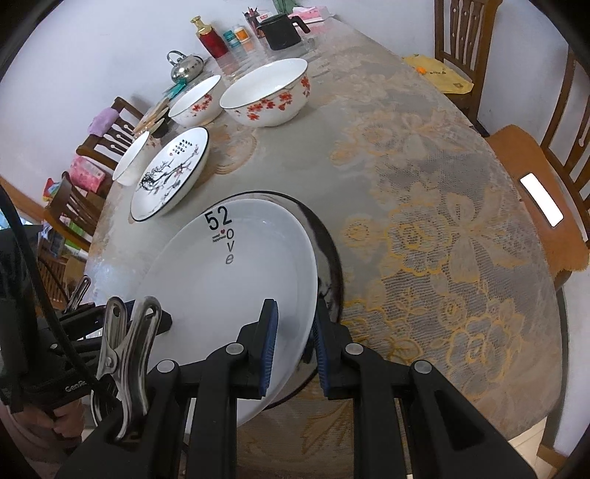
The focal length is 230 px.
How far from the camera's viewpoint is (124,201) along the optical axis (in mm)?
406

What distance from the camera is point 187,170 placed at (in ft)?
0.996

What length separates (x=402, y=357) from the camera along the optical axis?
130mm

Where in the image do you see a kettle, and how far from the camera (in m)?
(186,66), 0.604 m

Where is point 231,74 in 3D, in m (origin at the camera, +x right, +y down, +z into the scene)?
(-0.182, -0.487, 0.482)

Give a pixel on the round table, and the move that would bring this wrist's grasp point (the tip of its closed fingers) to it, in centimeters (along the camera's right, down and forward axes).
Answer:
(443,206), offset (12.1, -7.0, 2.8)

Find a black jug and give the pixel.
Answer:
(281, 31)

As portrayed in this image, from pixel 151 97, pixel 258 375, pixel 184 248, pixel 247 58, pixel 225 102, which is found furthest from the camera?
pixel 151 97

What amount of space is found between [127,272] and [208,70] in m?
0.820

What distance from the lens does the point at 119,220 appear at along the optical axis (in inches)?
14.95

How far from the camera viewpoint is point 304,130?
251mm

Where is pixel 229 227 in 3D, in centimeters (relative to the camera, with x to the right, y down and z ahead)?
(-5.2, -1.6, 17.4)

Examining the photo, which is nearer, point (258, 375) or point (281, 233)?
point (258, 375)

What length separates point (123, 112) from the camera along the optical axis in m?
0.826

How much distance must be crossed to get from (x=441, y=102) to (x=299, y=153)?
198mm

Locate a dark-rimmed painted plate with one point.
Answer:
[328, 258]

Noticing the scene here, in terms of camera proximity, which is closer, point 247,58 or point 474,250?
point 474,250

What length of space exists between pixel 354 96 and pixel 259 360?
0.314 m

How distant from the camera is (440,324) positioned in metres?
0.128

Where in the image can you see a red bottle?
[212, 39]

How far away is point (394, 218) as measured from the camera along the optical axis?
170mm

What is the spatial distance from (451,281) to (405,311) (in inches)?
1.63
